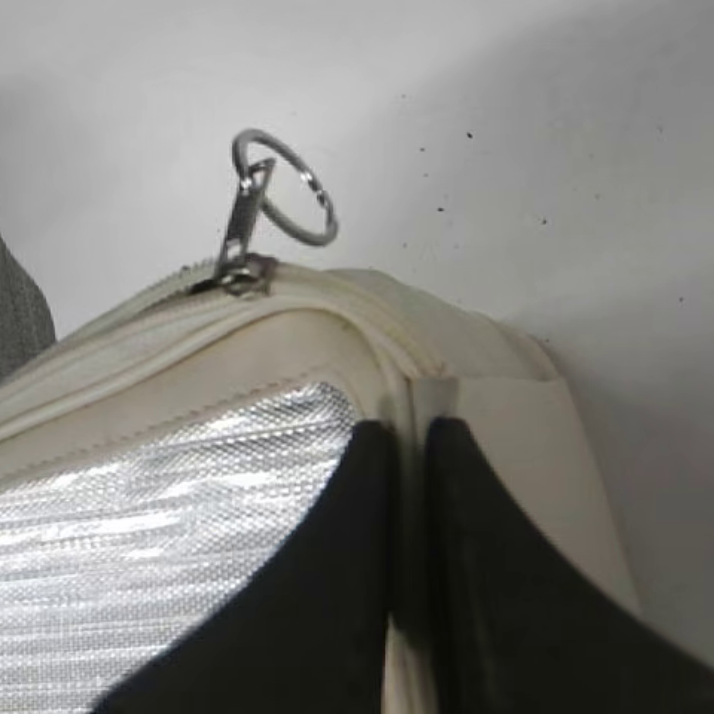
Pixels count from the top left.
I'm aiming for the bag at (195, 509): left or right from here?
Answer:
Left.
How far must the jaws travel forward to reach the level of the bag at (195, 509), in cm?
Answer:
0.7cm.
